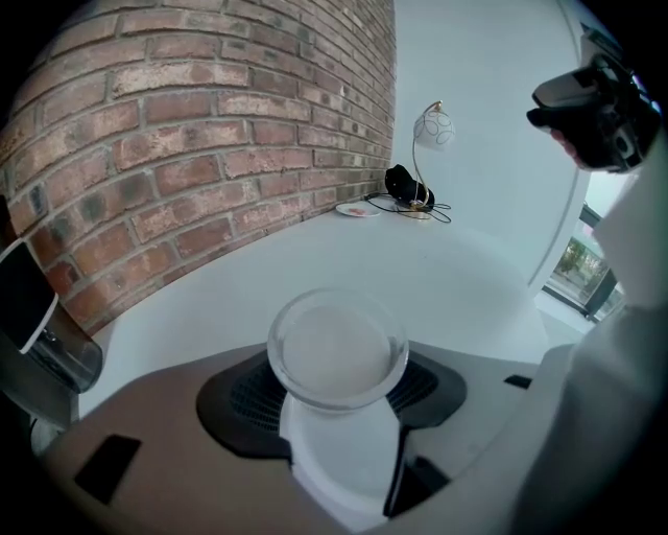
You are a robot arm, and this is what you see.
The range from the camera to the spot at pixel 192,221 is 214 millimetres.
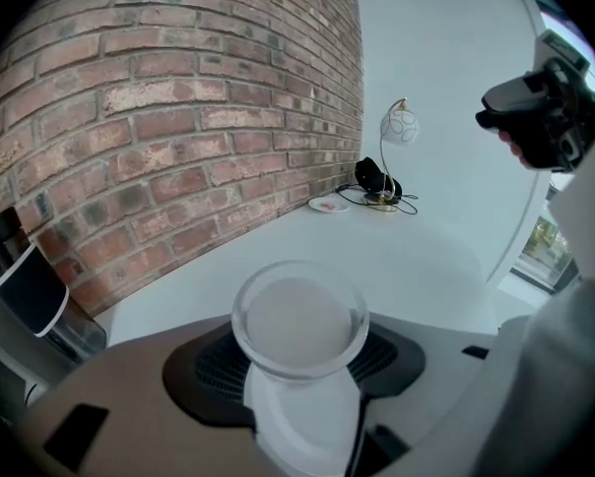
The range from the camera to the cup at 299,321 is 86 millimetres.
